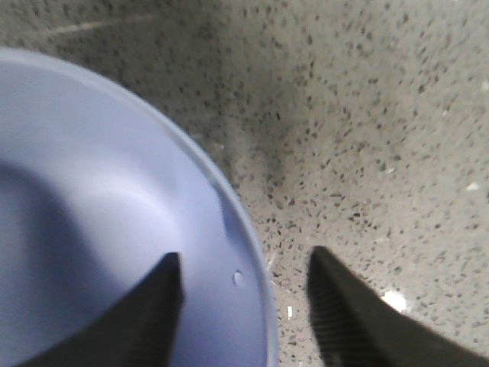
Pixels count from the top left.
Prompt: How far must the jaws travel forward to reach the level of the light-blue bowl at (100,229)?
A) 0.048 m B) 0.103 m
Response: A

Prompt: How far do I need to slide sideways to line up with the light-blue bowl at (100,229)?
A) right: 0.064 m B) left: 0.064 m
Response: B

